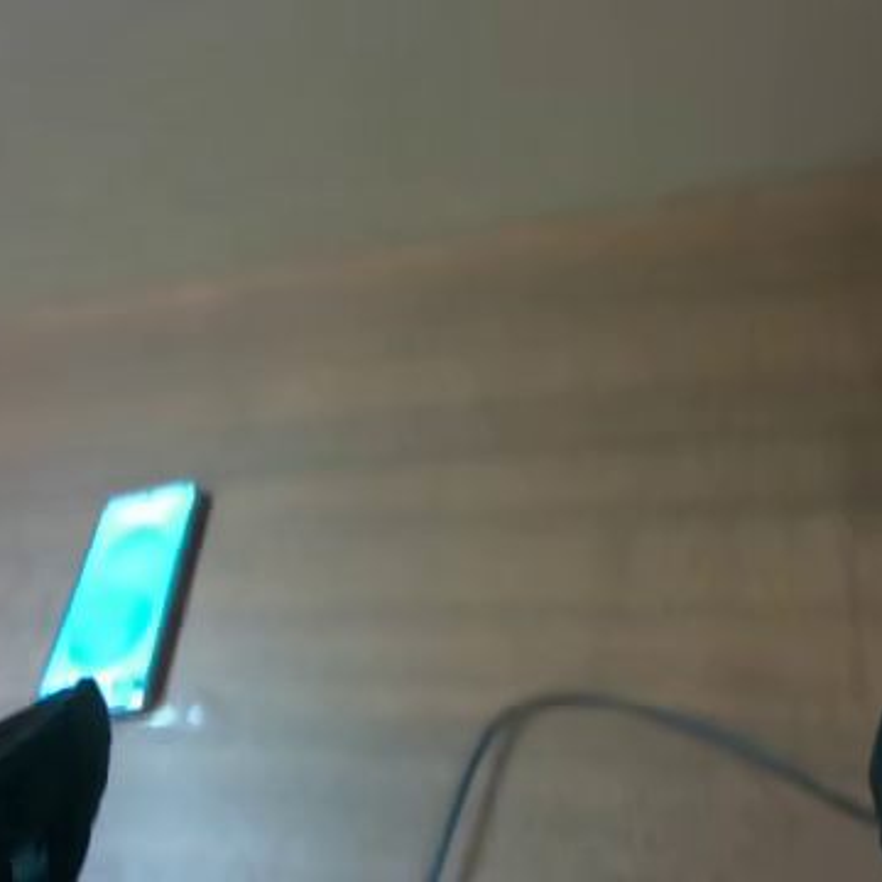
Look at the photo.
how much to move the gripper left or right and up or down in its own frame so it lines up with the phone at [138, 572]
8.0 in to the left / 7.3 in down.
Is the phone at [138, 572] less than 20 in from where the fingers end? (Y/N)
Y.
